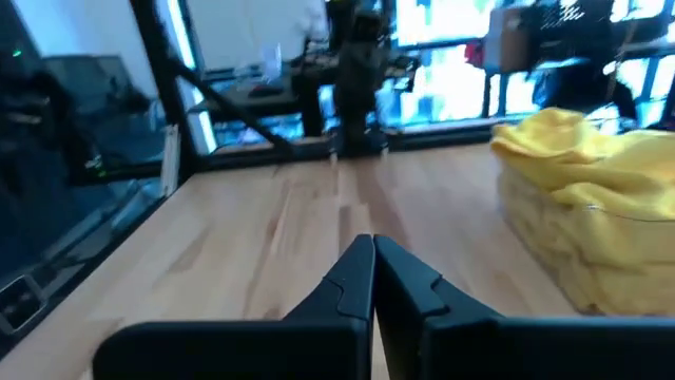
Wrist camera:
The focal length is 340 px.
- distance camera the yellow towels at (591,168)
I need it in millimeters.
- 309 mm
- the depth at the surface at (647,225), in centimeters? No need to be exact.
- 25 cm
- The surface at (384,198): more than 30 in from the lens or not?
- no
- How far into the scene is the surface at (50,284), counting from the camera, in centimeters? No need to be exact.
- 38 cm
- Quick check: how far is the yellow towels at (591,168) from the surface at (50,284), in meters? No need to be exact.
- 0.57 m
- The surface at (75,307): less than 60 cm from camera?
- yes
